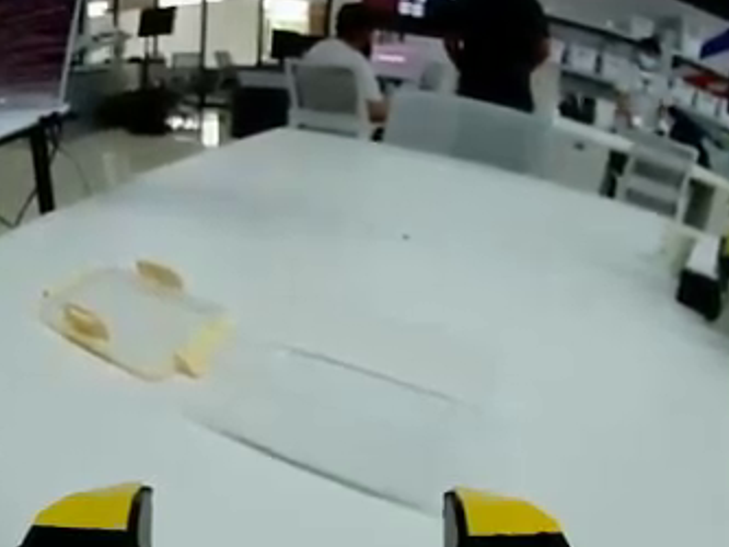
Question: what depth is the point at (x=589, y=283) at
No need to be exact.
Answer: 59 centimeters

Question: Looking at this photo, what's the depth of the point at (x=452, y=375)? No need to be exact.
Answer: 38 centimeters

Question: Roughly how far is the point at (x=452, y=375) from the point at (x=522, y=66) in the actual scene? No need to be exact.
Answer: 232 centimeters

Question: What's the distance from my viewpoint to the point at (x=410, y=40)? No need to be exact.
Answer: 320 centimeters

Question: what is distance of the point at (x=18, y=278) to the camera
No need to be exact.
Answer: 41 centimeters

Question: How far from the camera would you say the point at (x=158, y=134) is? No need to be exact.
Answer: 451 centimeters

